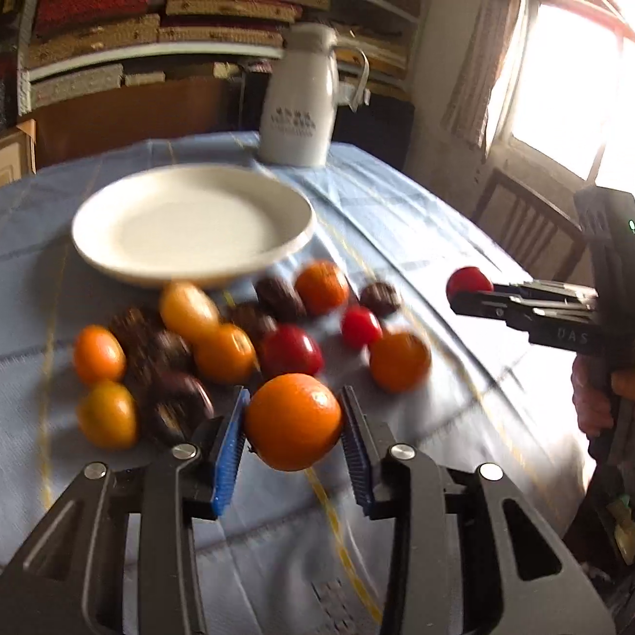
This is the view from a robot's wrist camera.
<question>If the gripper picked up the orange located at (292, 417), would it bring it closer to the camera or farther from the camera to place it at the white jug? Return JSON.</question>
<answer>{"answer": "farther"}</answer>
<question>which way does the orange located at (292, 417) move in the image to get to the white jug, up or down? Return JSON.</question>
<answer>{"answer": "up"}</answer>
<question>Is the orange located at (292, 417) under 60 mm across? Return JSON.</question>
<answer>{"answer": true}</answer>
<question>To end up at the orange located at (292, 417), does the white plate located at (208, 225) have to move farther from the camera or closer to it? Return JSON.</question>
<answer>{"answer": "closer"}</answer>
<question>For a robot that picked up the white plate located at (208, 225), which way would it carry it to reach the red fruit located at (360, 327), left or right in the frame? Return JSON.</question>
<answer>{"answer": "right"}</answer>
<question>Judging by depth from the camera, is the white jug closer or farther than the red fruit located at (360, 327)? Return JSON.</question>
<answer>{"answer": "farther"}</answer>
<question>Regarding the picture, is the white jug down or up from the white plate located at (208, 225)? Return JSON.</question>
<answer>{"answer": "up"}</answer>
